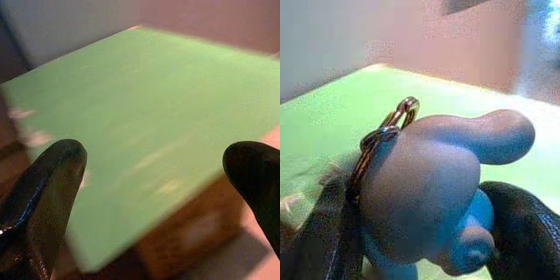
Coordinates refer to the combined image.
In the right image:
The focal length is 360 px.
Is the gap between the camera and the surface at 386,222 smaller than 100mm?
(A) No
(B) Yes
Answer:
(B) Yes
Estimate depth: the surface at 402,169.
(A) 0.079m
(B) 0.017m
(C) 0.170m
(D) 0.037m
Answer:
(A) 0.079m
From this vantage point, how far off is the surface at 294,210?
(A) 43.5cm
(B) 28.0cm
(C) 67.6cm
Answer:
(A) 43.5cm
